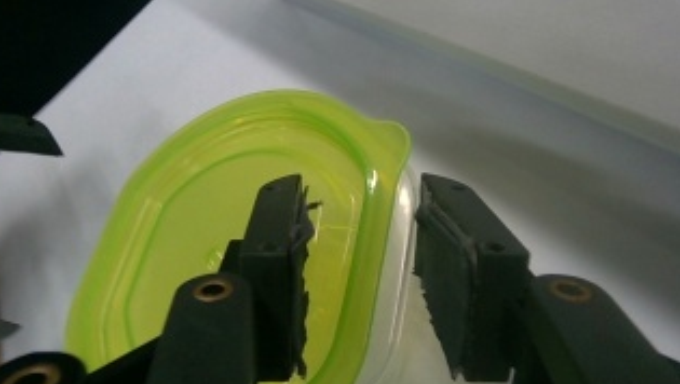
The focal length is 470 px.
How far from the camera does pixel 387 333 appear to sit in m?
0.155

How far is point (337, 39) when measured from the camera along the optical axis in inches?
9.39

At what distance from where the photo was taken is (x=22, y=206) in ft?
1.036

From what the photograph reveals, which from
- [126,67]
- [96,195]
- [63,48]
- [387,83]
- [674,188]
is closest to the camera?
[674,188]

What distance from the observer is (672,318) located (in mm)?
124

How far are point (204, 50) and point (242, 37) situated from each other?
0.032 metres

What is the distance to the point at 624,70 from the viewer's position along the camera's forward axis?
14.4 cm

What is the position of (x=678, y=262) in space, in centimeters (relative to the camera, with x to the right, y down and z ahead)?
(9.0, 1.9, 12.8)

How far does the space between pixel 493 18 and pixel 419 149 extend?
0.056 m

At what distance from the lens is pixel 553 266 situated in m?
0.142

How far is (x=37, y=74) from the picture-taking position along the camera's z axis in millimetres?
982

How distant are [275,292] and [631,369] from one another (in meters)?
0.050

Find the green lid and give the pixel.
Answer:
(210,210)

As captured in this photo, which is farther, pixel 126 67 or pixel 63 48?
pixel 63 48

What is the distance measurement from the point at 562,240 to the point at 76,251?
24.8 cm

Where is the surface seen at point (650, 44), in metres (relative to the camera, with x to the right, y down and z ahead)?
(0.093, -0.045, 0.144)

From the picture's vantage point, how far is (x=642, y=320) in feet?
0.415

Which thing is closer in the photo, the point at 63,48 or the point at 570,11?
the point at 570,11
